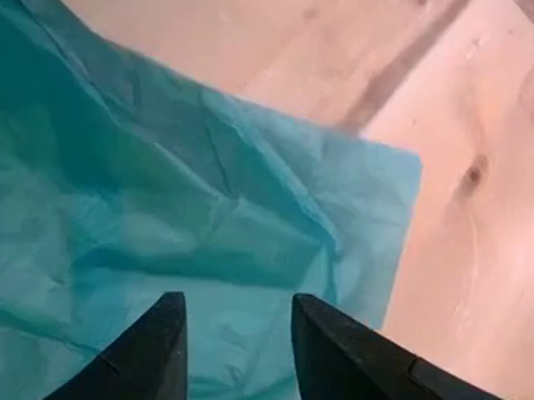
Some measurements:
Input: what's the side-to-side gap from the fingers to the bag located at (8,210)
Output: Left by 62 mm
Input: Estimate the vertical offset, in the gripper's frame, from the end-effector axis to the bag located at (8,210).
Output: Up by 14 mm
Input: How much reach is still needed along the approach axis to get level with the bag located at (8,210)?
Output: About 33 mm
